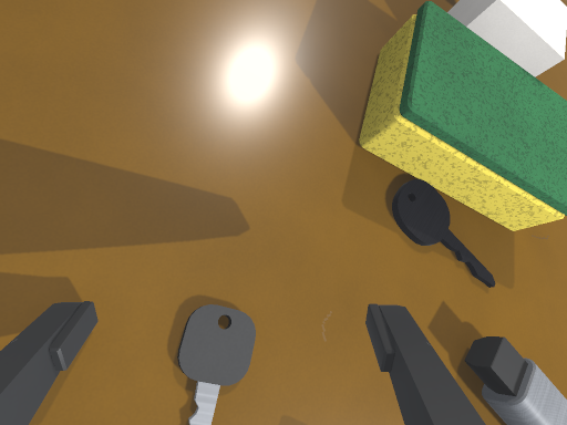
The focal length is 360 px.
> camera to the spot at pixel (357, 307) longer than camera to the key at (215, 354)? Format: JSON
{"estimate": true}
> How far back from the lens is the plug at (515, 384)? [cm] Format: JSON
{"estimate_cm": 12.5}
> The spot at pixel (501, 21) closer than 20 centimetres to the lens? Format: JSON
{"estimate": true}
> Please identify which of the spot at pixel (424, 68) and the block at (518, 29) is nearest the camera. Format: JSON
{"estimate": "spot at pixel (424, 68)"}
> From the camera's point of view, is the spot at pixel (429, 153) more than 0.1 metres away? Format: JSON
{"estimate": true}
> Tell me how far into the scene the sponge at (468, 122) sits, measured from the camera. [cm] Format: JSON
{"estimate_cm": 13.1}
